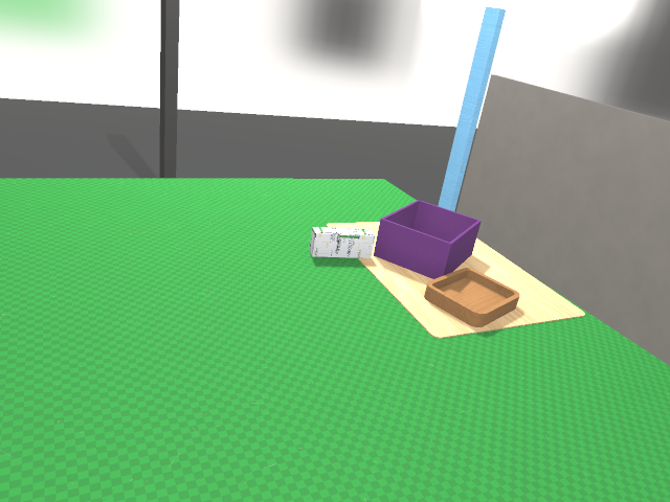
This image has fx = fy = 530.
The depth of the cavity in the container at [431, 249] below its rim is 0.07 m.
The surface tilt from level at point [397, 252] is 90°.
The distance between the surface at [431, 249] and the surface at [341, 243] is 0.17 m.
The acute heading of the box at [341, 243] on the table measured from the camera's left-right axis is 13°.
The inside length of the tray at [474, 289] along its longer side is 0.12 m.
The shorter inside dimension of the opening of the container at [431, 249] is 0.14 m.
